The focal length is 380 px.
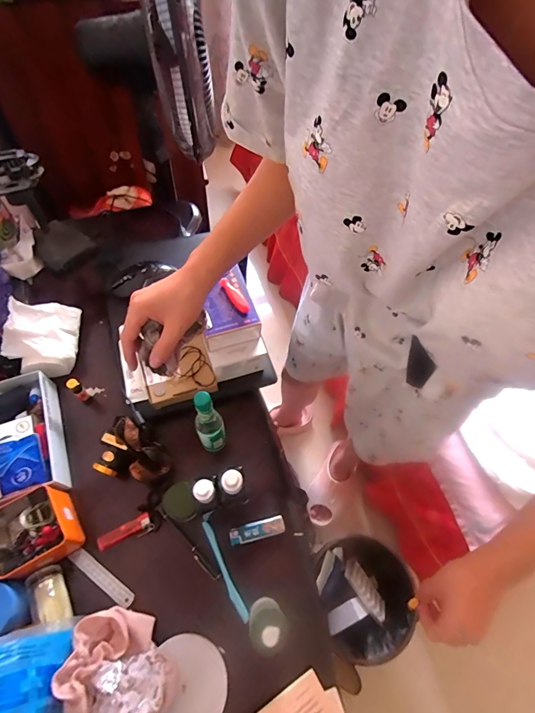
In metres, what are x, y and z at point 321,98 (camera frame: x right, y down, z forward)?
(0.037, -0.178, 0.262)

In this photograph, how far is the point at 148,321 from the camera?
1.447 ft

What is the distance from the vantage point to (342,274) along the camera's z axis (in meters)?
0.372

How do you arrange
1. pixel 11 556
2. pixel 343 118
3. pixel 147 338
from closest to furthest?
1. pixel 343 118
2. pixel 147 338
3. pixel 11 556

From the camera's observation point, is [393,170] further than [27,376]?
No

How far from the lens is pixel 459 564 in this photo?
454 mm

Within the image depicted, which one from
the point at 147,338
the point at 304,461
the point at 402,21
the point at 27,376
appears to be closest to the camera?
the point at 402,21

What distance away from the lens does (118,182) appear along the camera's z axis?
1.273 meters

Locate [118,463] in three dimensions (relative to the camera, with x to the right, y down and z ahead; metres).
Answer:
(-0.229, 0.164, 0.584)

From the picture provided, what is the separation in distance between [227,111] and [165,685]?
0.646 m

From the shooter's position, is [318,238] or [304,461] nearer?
[318,238]

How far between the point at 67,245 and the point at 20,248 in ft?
0.277

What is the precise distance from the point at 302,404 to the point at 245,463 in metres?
0.510

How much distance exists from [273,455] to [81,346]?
0.406m

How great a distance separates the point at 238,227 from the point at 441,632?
21.09 inches

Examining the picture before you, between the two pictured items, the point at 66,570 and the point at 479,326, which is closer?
the point at 479,326

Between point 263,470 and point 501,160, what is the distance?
0.537 m

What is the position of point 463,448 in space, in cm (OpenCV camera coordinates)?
(45.3, 21.4, 88.0)

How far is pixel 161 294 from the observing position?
429 mm

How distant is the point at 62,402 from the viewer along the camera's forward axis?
0.652 m

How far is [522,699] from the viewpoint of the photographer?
4.449 ft

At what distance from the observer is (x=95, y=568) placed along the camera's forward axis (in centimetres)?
54.4

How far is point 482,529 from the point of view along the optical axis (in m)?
0.820
